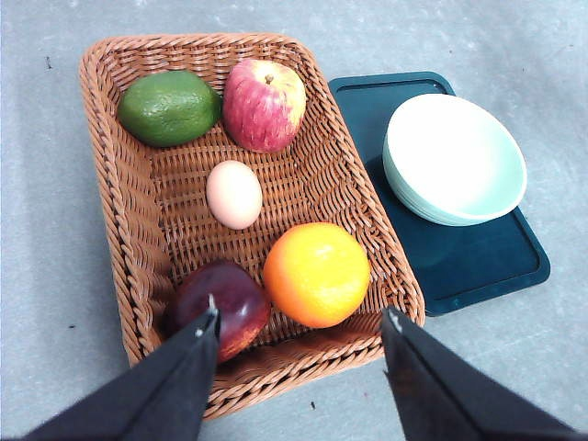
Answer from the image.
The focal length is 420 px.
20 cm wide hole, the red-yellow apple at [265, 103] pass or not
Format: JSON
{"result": true}
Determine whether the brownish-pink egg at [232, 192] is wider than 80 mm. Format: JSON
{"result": false}
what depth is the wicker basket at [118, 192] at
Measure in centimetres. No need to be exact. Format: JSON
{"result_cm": 28}
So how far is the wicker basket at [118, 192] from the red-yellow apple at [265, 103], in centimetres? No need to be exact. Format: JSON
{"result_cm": 13}
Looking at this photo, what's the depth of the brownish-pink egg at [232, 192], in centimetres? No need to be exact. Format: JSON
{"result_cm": 32}
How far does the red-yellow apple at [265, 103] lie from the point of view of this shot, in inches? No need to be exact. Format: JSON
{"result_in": 13}
